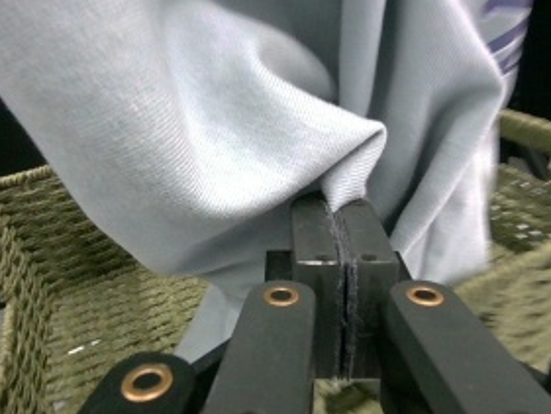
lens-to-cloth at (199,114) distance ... 9.2 cm.
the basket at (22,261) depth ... 32.6 cm.
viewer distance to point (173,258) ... 11.4 cm.
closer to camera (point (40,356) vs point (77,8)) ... Point (77,8).
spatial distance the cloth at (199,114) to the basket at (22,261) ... 29.8 cm.
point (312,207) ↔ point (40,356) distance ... 27.0 cm.
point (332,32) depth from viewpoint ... 11.9 cm.
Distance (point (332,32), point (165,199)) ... 6.7 cm.
